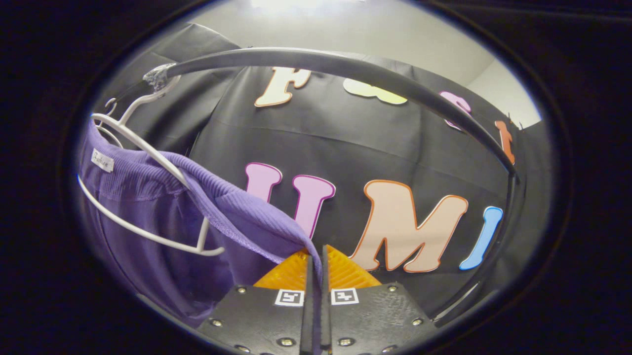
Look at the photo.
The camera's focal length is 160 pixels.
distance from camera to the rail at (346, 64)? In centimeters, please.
Estimated at 7.3 cm.
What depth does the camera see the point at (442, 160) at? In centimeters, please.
The point at (442, 160) sits about 38.1 cm away.
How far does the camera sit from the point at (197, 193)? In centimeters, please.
11.1 cm from the camera.
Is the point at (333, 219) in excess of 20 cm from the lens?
yep
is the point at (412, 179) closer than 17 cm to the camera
nope
